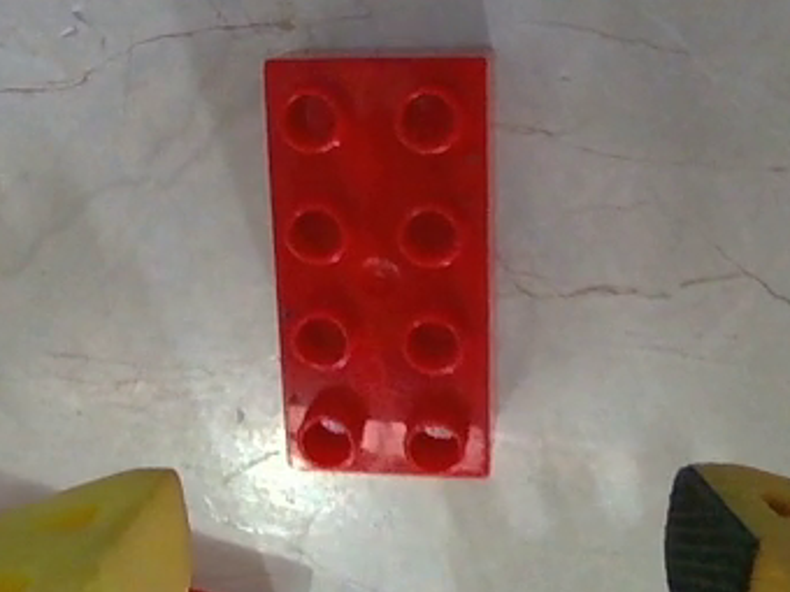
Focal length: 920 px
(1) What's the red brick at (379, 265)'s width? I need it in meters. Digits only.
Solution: 0.031
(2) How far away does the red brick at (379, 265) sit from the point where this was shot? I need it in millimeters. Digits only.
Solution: 130
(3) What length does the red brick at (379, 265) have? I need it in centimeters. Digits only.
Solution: 6.3
